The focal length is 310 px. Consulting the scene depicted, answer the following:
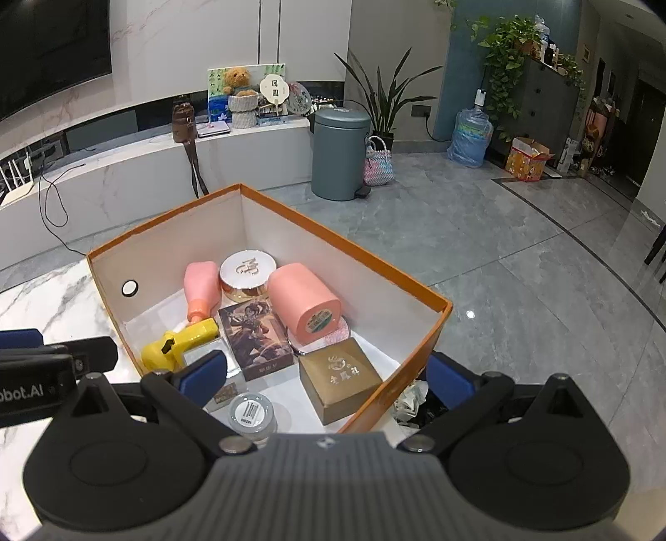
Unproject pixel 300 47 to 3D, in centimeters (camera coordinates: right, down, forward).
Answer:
(-14.0, -116.4, 123.6)

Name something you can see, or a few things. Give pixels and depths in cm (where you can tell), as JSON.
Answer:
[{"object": "pink cylinder tub", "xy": [303, 304], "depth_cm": 29.0}, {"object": "orange cardboard box", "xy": [420, 329]}, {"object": "flat illustrated card box", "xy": [256, 337], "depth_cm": 30.9}, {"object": "white lid", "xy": [252, 415], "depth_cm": 23.7}, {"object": "gold square box", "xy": [339, 384], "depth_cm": 25.3}, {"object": "round white-and-gold compact", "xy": [248, 273], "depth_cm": 37.0}]

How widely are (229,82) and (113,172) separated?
0.644 metres

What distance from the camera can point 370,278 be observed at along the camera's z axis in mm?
290

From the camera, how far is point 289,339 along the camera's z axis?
0.317m

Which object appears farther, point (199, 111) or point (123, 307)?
point (199, 111)

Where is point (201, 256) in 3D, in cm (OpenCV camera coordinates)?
(-16.5, -3.2, 38.0)

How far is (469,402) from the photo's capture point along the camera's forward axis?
0.245 feet

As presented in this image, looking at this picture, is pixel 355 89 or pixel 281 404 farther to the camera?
pixel 355 89

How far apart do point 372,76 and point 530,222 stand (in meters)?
1.202

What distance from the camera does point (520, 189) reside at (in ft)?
5.871

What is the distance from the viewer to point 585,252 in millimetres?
1292

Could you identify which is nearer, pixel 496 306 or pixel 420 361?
pixel 420 361

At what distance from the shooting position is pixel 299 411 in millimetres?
278

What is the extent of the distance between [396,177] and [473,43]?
1.236m

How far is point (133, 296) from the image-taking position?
1.058 feet

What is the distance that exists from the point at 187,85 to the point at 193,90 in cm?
4.2

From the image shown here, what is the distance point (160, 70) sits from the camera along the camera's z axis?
102.0cm
